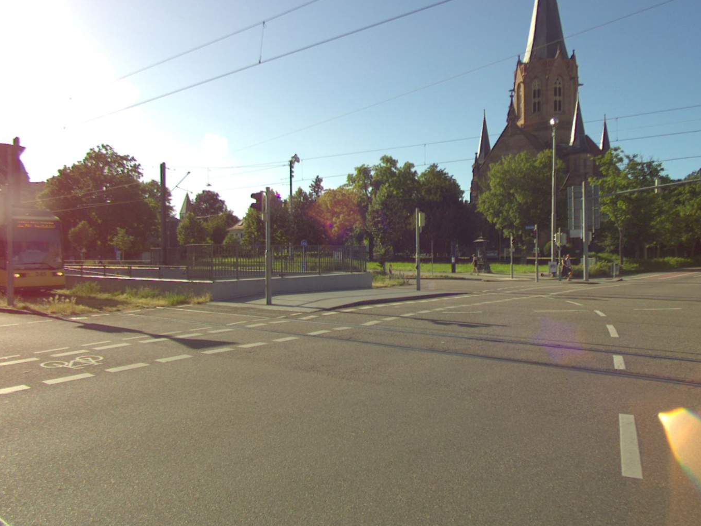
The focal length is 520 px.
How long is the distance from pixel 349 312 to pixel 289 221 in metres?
40.0

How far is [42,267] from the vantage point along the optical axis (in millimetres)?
20123

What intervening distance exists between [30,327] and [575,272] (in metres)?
39.0

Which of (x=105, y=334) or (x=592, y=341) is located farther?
(x=105, y=334)

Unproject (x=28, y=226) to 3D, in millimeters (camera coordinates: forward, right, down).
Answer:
(20182, -12076, -1338)

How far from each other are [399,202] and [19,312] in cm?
3186

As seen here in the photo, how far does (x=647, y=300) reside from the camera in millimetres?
15760

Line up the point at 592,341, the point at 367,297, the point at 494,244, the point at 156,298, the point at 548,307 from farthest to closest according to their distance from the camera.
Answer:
the point at 494,244 → the point at 156,298 → the point at 367,297 → the point at 548,307 → the point at 592,341

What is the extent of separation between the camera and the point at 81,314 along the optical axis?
1400 cm

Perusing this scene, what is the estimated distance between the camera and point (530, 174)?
64196 mm

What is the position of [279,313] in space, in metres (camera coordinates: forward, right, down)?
(13.30, -1.78, 1.23)

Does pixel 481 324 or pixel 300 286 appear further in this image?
pixel 300 286

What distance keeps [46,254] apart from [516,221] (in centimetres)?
5350

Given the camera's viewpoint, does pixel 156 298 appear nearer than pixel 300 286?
Yes

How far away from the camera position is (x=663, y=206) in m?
55.1

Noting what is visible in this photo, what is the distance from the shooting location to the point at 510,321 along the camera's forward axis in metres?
10.4

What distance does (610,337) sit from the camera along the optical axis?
8346 millimetres

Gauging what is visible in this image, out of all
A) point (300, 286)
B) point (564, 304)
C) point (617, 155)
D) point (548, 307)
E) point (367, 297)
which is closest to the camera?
point (548, 307)

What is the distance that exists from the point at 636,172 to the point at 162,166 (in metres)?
43.0

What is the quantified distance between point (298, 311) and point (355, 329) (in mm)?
3516

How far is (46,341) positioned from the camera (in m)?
9.62

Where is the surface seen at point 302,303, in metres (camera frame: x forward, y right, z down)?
(14.55, -1.31, 1.10)

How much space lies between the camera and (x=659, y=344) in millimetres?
7739
